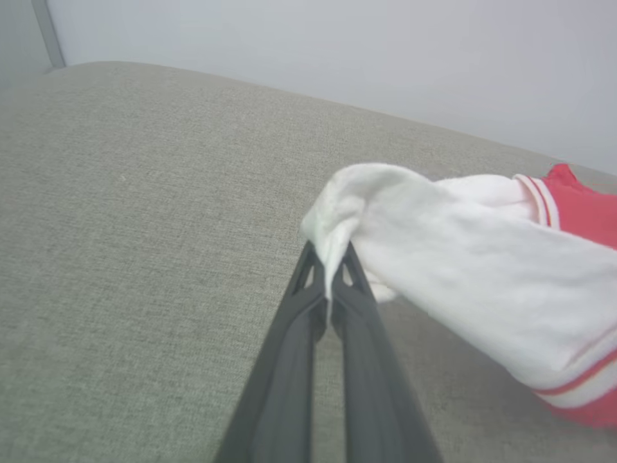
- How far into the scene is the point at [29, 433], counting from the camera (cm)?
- About 13.4 cm.
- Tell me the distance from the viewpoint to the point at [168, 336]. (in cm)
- Depth: 16.5 cm.
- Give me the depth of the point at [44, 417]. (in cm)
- Roughly 13.8 cm.
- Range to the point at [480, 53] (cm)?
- The depth is 48.8 cm.
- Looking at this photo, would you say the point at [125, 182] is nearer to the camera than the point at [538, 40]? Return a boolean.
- true
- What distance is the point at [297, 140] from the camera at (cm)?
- 30.6 cm, roughly.
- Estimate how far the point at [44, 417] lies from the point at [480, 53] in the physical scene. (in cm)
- Somewhere around 65.3 cm.
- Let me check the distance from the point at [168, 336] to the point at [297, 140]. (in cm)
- Somewhere around 20.8 cm.
